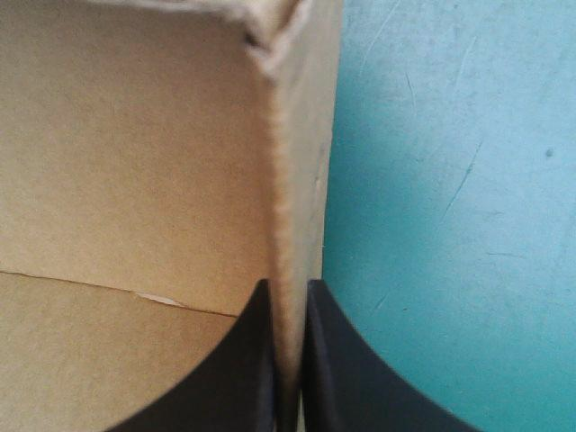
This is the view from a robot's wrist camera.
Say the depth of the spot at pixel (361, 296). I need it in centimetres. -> Depth: 24.5 cm.
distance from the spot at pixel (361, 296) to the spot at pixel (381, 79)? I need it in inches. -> roughly 4.6 in
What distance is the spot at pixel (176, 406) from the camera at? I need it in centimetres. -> 6.5 cm from the camera.
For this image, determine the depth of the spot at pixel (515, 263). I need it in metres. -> 0.227 m or so.
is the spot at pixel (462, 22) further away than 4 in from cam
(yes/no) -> yes
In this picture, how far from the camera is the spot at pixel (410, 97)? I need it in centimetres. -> That's 23.0 cm.
